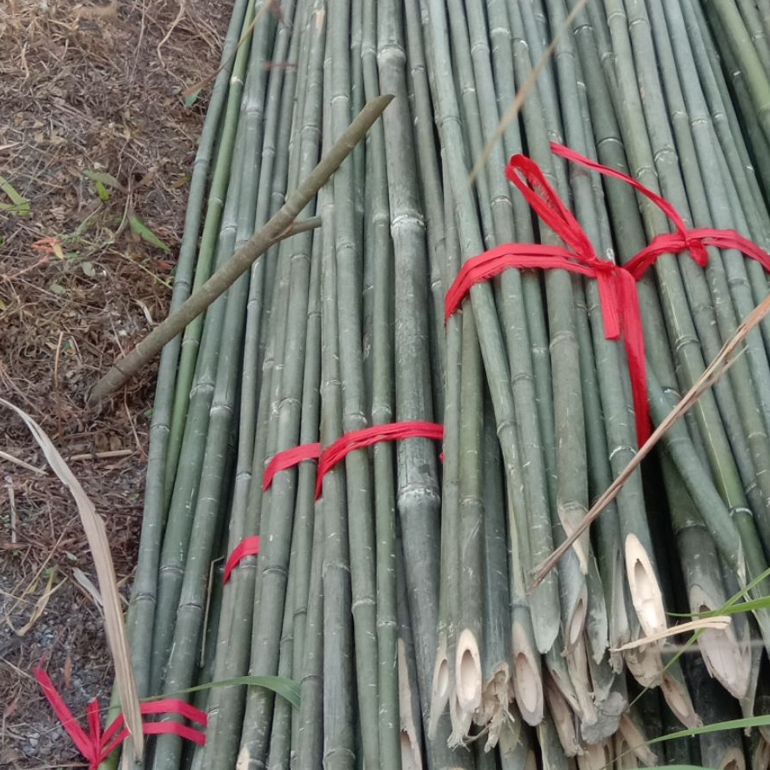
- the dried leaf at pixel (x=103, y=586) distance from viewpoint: 38.7 in
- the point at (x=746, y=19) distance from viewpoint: 56.2 in
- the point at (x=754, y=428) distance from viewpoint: 41.8 in
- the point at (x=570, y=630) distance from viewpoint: 36.3 in
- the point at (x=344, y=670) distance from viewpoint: 40.6 in
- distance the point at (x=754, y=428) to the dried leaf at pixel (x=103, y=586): 16.6 in
